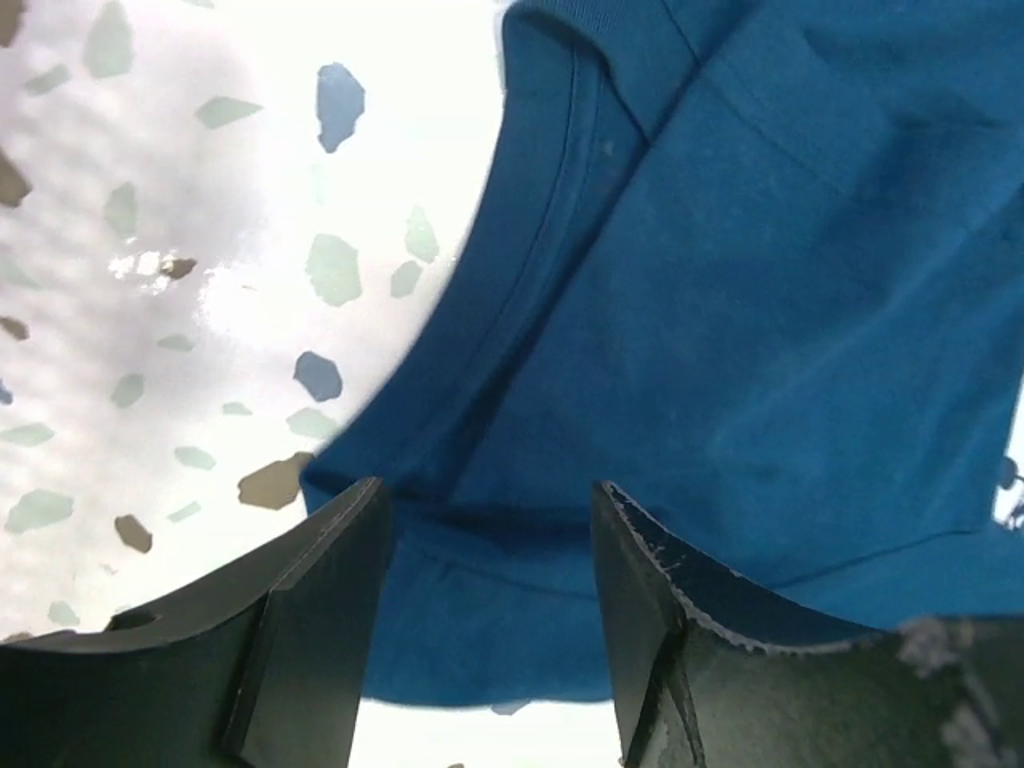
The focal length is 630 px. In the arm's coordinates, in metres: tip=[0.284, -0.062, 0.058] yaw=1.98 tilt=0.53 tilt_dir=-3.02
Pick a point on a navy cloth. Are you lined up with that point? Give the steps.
Navy cloth: at (733, 300)
Spot straight below the gripper: (469, 420)
Error right in the picture ~ 0.082 m
Error up in the picture ~ 0.035 m
Picture right, in the arm's axes = (cos(yaw), sin(yaw)) = (cos(1.98), sin(1.98)) = (-0.398, 0.917)
Picture up, in the arm's axes = (-sin(yaw), cos(yaw)) = (-0.917, -0.398)
Move = error right * picture right + error up * picture up = 0.082 * (-0.398, 0.917) + 0.035 * (-0.917, -0.398) = (-0.065, 0.061) m
Goal = tip + move = (0.284, -0.062) + (-0.065, 0.061) = (0.219, -0.001) m
Distance to move = sqrt((-0.065)**2 + 0.061**2) = 0.089 m
Lined up (within 0.02 m)? 0.089 >= 0.02, so no
